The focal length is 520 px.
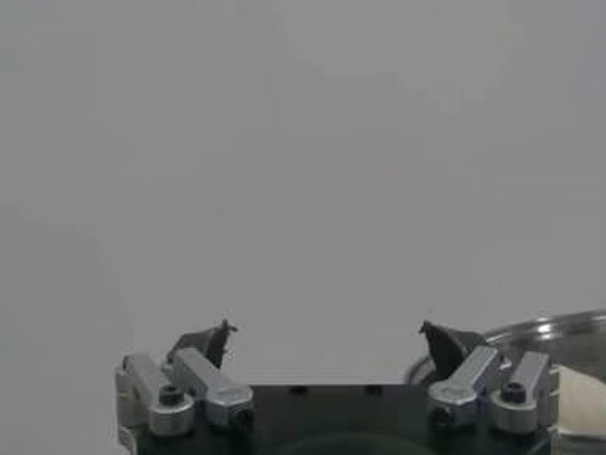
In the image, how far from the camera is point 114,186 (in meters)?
0.649

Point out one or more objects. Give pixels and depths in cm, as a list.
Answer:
- baozi [591,400]: 37.3 cm

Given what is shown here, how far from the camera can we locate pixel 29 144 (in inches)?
25.52

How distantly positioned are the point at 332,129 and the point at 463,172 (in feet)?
0.558

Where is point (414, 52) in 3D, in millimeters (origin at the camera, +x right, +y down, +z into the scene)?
(139, -218, 640)

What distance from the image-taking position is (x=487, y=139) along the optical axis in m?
0.639

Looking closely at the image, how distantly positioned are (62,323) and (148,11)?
0.408 m

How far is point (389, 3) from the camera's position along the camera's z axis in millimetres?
640

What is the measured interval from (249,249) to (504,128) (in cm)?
35.0

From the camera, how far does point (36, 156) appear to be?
0.649 m

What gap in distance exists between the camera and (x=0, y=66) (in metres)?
0.645

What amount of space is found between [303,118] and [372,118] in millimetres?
86

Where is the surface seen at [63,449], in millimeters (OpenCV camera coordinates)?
(-303, 280, 657)

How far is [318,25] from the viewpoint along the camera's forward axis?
642 mm

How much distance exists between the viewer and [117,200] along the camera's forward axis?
0.650 meters
